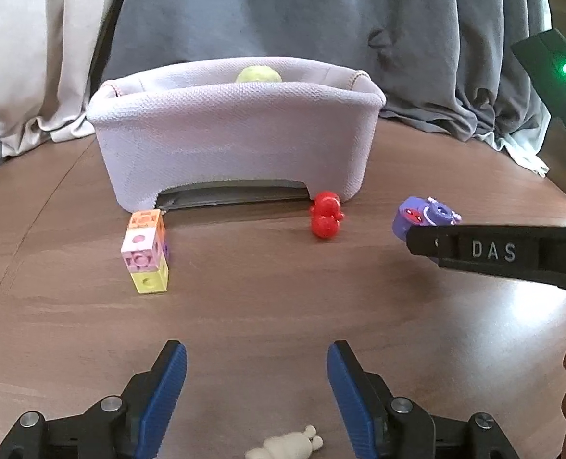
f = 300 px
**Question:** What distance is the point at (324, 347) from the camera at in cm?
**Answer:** The camera depth at the point at (324, 347) is 15.7 centimetres.

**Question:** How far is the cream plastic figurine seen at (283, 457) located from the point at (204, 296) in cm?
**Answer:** Straight-line distance, the cream plastic figurine seen at (283, 457) to the point at (204, 296): 11.1 centimetres.

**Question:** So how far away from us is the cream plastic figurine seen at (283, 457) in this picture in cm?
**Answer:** Along the camera's viewing axis, the cream plastic figurine seen at (283, 457) is 9.6 centimetres out.

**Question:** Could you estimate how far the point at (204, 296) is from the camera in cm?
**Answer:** The point at (204, 296) is at a depth of 18.0 centimetres.

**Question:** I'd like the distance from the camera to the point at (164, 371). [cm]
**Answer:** The range from the camera to the point at (164, 371) is 8.5 centimetres.

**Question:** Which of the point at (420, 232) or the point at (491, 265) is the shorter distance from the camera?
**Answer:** Looking at the point at (420, 232) and the point at (491, 265), what sits nearer the lens is the point at (491, 265).

